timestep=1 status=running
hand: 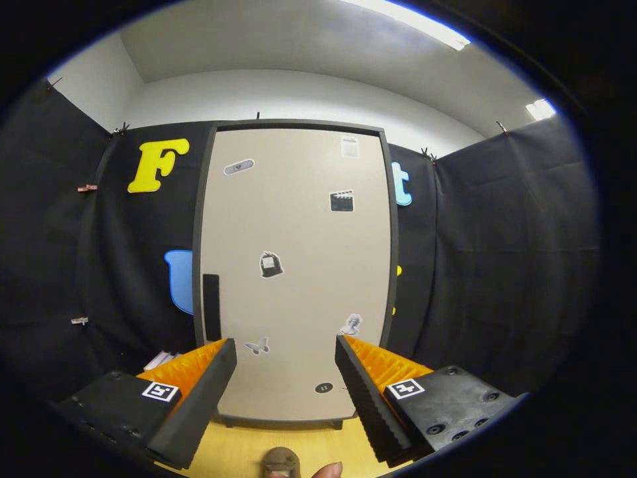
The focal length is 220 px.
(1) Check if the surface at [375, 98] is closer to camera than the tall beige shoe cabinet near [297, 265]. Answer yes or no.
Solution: No.
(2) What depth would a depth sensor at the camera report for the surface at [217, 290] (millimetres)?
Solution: 341 mm.
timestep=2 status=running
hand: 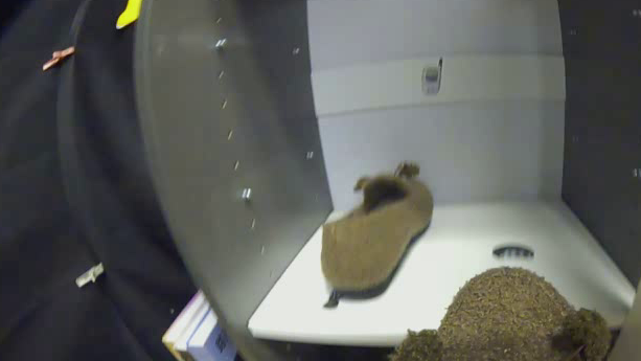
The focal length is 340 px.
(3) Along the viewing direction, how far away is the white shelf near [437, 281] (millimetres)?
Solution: 277 mm.
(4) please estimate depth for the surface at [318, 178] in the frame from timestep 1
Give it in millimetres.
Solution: 397 mm.
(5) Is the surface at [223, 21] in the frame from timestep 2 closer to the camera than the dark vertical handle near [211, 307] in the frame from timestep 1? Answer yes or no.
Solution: Yes.
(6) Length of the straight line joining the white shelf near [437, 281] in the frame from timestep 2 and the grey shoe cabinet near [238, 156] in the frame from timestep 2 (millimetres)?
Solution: 227 mm.
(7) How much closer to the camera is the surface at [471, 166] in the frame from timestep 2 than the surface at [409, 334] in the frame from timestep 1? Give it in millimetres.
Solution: 724 mm.
